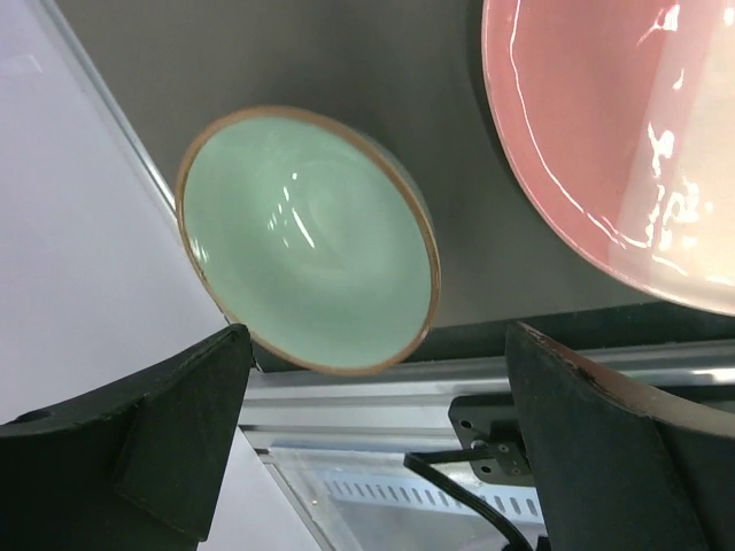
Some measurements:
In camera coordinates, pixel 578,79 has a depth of 158 millimetres.
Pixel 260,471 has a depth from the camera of 418 millimetres.
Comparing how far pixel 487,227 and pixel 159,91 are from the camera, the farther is pixel 159,91.
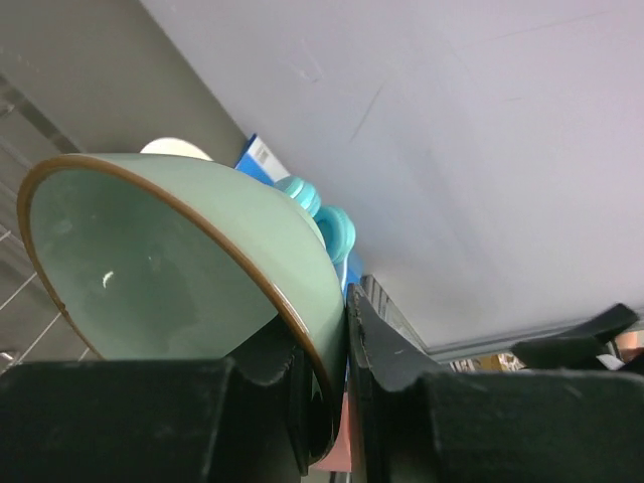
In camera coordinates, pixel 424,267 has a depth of 767 millimetres.
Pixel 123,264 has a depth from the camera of 146 millimetres.
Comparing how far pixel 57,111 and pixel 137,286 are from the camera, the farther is pixel 57,111.
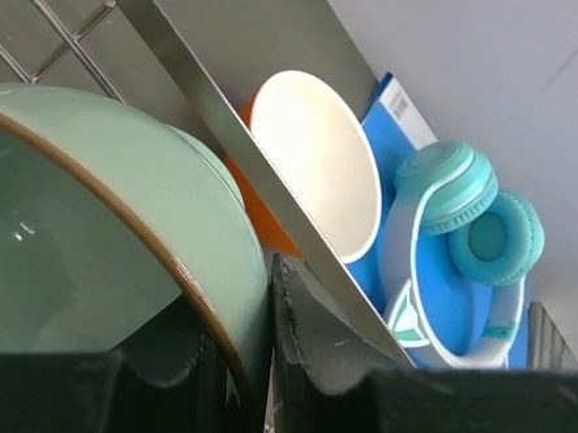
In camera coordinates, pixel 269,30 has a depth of 394 millimetres.
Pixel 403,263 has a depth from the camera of 395 millimetres.
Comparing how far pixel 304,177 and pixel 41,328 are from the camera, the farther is pixel 304,177.
